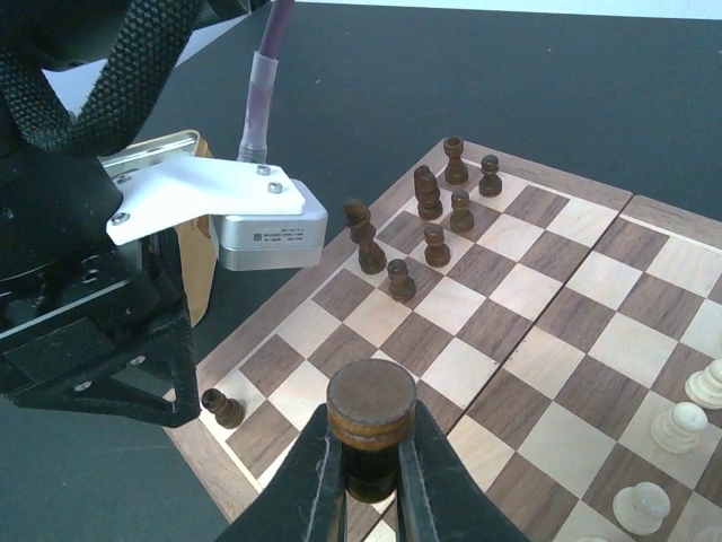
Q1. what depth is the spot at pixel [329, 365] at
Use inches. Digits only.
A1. 9.8

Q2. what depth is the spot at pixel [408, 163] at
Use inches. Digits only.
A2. 15.0

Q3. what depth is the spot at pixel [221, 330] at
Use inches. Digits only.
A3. 12.5

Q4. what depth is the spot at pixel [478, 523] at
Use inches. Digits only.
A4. 2.0

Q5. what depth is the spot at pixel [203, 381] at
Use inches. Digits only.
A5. 10.4

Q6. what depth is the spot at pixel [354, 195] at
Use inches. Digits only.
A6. 14.6

